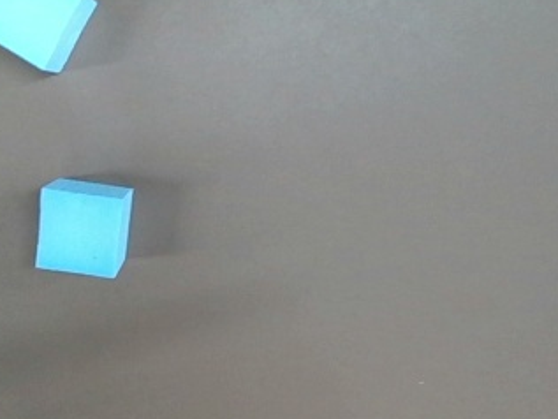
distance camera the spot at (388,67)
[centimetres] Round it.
56 cm

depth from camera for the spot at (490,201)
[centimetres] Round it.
59 cm

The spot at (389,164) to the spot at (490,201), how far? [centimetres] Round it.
9 cm

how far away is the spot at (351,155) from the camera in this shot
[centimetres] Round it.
57 cm

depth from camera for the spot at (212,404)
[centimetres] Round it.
59 cm

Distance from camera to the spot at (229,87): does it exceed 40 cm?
Yep

